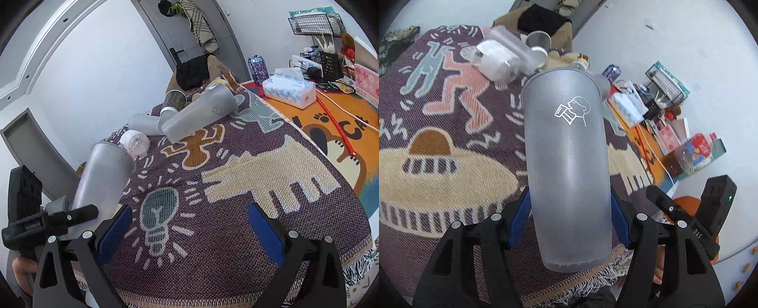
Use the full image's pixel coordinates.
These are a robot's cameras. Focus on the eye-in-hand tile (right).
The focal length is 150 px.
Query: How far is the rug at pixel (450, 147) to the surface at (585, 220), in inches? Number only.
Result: 6.9
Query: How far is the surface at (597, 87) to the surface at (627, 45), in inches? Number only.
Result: 51.3
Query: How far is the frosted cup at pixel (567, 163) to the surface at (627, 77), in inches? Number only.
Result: 47.5
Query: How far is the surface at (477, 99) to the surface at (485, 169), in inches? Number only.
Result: 5.1
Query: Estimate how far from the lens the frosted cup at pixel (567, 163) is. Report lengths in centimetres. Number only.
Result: 9.0
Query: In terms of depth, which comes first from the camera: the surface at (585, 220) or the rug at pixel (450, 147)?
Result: surface at (585, 220)
